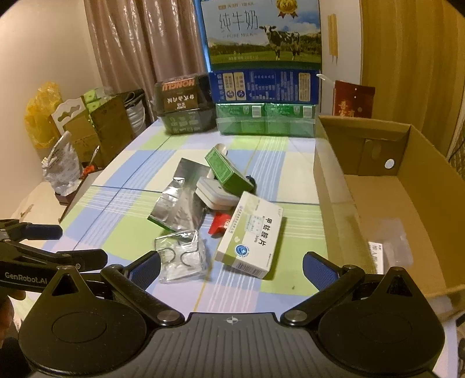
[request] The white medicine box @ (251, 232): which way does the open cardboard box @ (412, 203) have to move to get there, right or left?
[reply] left
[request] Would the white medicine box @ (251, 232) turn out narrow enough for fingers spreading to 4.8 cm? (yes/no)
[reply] no
